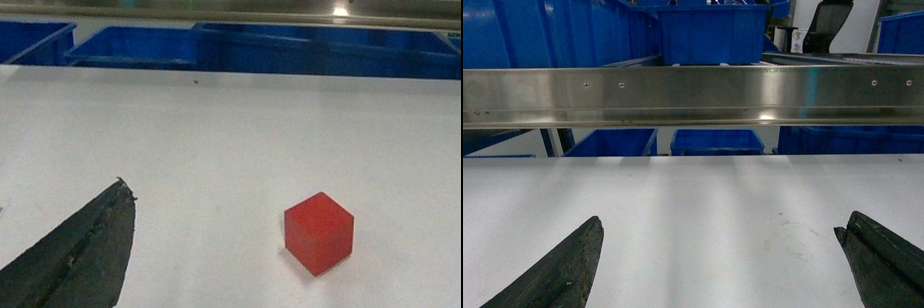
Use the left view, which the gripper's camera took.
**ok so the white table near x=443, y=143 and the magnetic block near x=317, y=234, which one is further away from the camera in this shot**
Farther: the white table

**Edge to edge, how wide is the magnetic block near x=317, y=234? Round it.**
Around 2 inches across.

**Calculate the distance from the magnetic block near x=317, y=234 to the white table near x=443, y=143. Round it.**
Somewhere around 8 inches.

